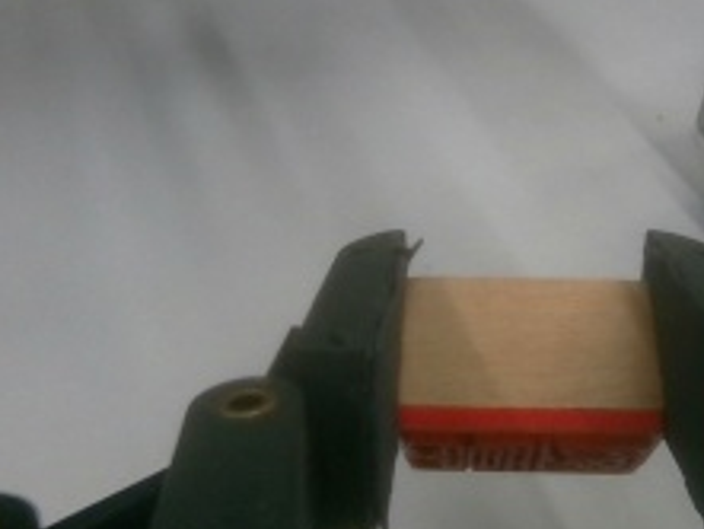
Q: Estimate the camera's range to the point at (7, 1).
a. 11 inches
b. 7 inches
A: a. 11 inches
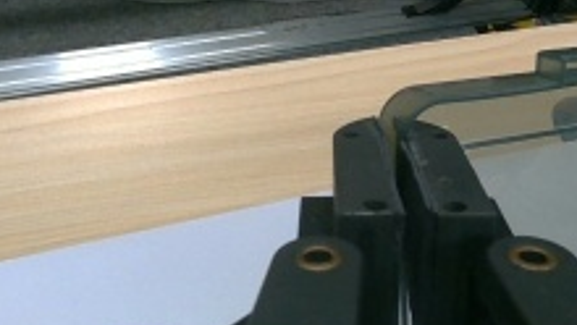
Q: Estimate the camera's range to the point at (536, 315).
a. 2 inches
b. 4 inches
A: a. 2 inches
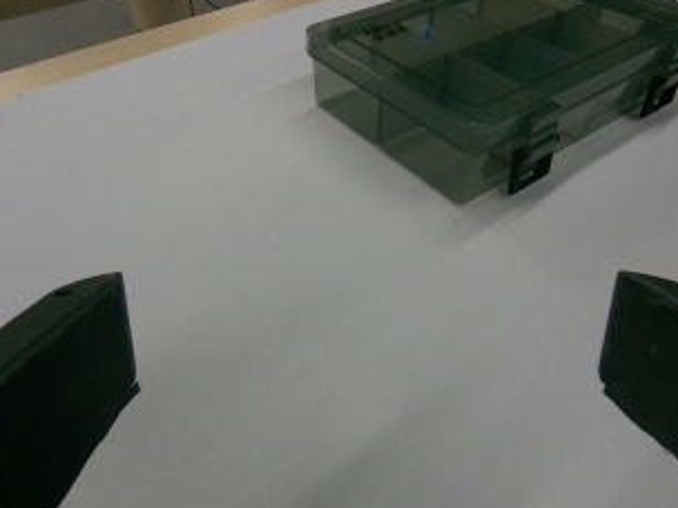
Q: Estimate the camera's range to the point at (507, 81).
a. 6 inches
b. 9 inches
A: b. 9 inches
